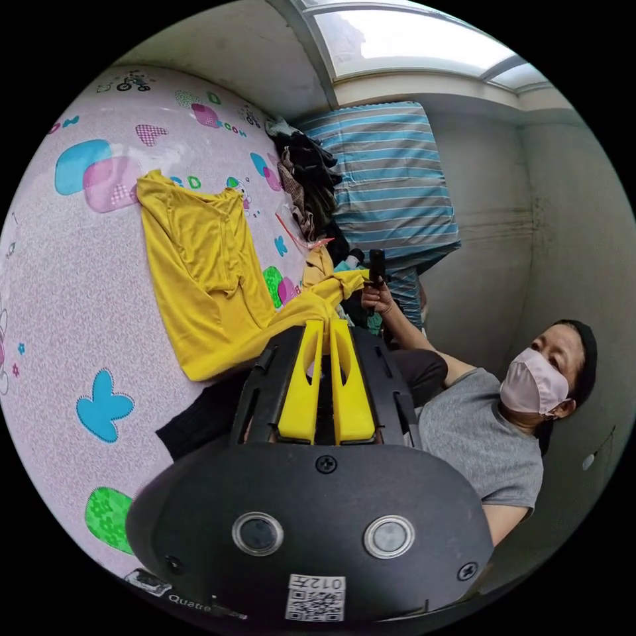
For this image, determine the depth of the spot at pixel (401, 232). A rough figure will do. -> I'd say 1.20 m.
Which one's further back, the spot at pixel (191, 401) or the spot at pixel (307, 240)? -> The spot at pixel (307, 240) is deeper.
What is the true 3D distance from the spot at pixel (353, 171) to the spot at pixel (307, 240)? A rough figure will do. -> It's about 0.68 m.
